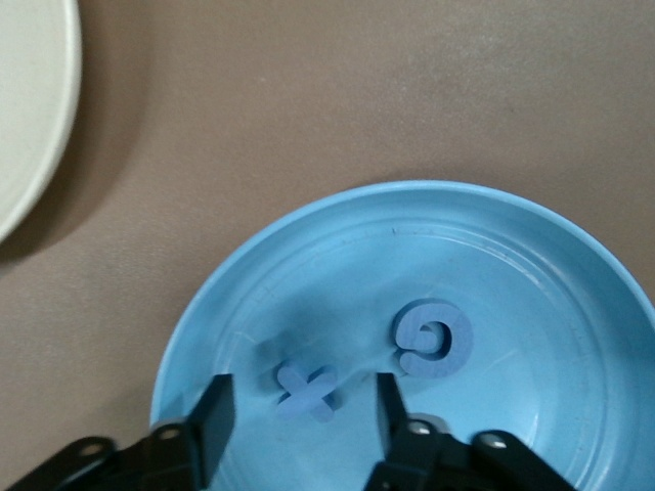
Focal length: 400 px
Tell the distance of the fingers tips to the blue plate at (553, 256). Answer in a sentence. The blue plate at (553, 256) sits 11.2 centimetres from the gripper's fingertips.
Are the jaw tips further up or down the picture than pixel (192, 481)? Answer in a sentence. The jaw tips are further up in the picture.
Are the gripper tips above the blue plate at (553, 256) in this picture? No.
